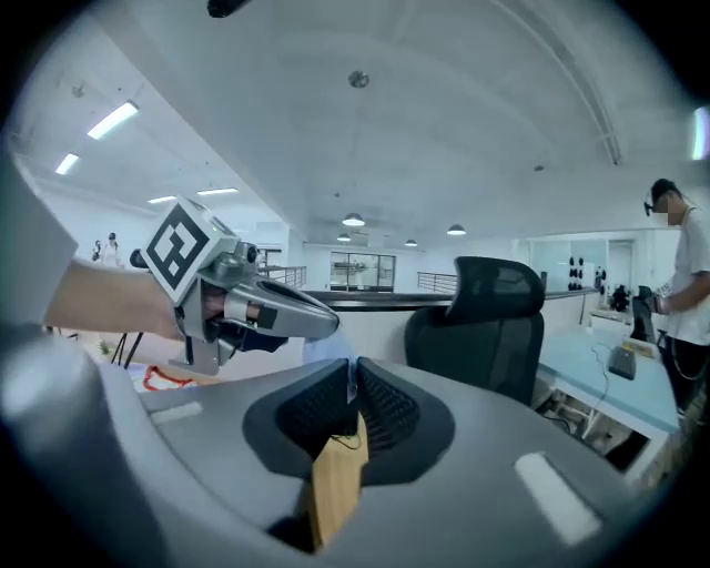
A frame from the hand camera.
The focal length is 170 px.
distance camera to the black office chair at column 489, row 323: 0.387 meters
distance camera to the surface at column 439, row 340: 0.382 meters
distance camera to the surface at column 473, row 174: 3.230 meters
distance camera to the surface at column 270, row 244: 4.838 meters
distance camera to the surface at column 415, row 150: 2.832 meters
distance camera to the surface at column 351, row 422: 0.299 meters
